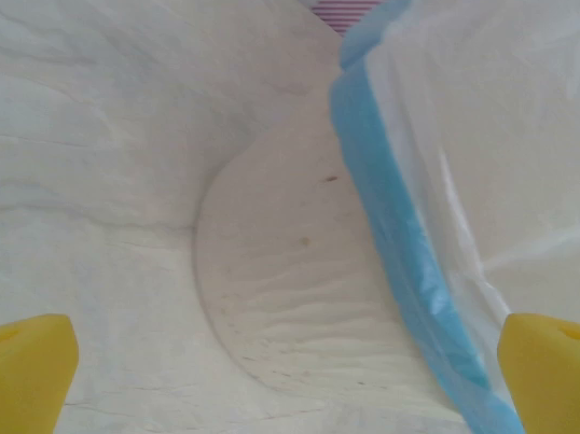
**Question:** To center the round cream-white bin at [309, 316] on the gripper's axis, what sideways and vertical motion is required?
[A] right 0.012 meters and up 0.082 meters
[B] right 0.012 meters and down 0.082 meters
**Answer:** B

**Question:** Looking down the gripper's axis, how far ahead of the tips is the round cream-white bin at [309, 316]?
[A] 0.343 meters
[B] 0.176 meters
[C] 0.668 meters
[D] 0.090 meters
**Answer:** D

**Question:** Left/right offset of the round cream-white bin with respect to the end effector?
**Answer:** Right 0.012 meters.

